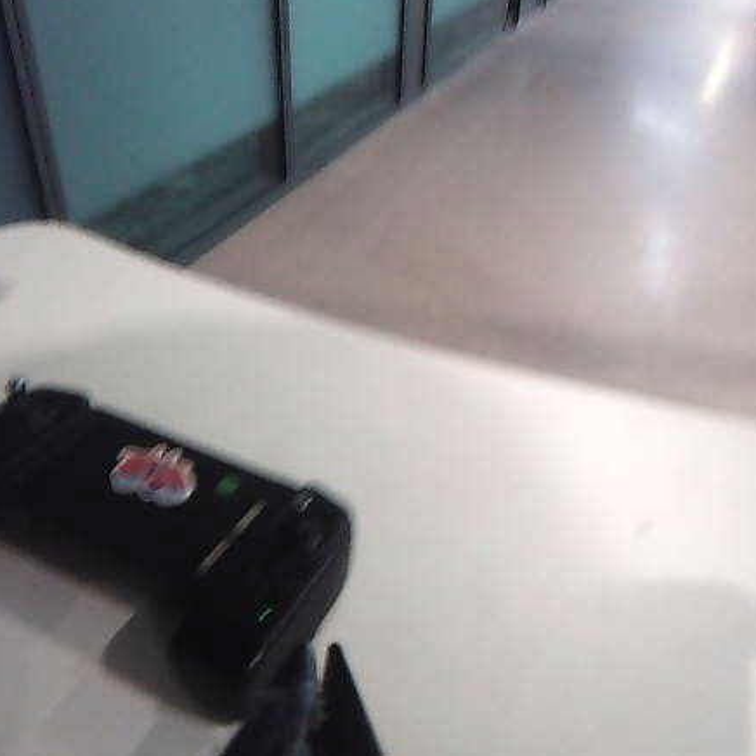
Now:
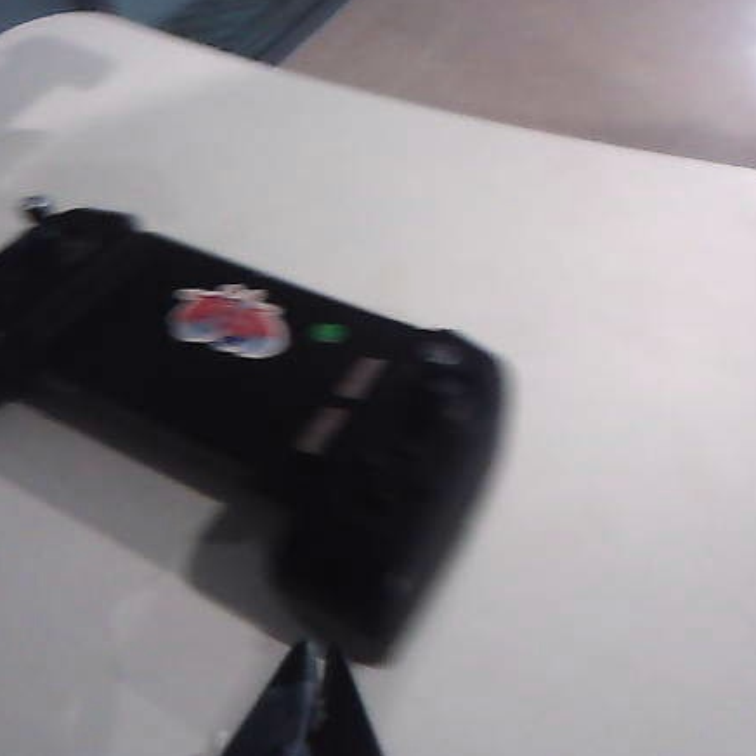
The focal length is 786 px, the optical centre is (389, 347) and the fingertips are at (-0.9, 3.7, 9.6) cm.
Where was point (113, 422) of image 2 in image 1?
[58, 545]
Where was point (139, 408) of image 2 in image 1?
[81, 534]
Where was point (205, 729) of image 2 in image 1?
out of view
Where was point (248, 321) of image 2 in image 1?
[169, 475]
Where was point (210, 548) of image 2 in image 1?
[123, 641]
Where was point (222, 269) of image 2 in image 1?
[150, 437]
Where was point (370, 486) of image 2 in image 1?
[243, 593]
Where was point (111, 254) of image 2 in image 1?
[67, 422]
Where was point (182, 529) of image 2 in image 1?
[103, 627]
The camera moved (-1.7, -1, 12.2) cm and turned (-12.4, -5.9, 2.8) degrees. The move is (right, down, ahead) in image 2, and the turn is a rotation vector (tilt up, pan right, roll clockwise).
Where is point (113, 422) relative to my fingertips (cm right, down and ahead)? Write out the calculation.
In image 1: (58, 545)
Lens distortion: small
Without the rotation = (58, 545) rotated by (12.4, 5.9, -2.8) degrees = (164, 380)
Shift in x = 164 − 113 = 51 px
Pixels from centre = 164 − 389 = -225 px
Depth = (focal length × move right − pixels from centre × move ahead) / shift = (786 × (-1.7) − (-225) × 12.2) / 51 = (-1336.2 − (-2745)) / 51 = 1408.8 / 51 = 27.6 cm
Right of the camera = (x − centre x) × depth / focal length = (113 − 389) × 27.6 / 786 = -9.7 cm
Down from the camera = (y − centre y) × depth / focal length = (422 − 347) × 27.6 / 786 = 2.6 cm
Offset = (right, down, depth) − fingertips = (-9.7, 2.6, 27.6) − (-0.9, 3.7, 9.6) = (-8.8, -1.1, 18.0) cm
Would the fingertips close on that exact spot? no
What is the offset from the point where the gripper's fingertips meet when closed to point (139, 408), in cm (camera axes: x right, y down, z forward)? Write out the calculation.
In image 1: (81, 534)
Lens distortion: small
Without the rotation = (81, 534) rotated by (12.4, 5.9, -2.8) degrees = (183, 369)
Shift in x = 183 − 139 = 44 px
Pixels from centre = 183 − 389 = -206 px
Depth = (focal length × move right − pixels from centre × move ahead) / shift = (786 × (-1.7) − (-206) × 12.2) / 44 = (-1336.2 − (-2513.2)) / 44 = 1177 / 44 = 26.8 cm
Right of the camera = (x − centre x) × depth / focal length = (139 − 389) × 26.8 / 786 = -8.5 cm
Down from the camera = (y − centre y) × depth / focal length = (408 − 347) × 26.8 / 786 = 2.1 cm
Offset = (right, down, depth) − fingertips = (-8.5, 2.1, 26.8) − (-0.9, 3.7, 9.6) = (-7.6, -1.6, 17.2) cm
Would the fingertips close on that exact spot? no
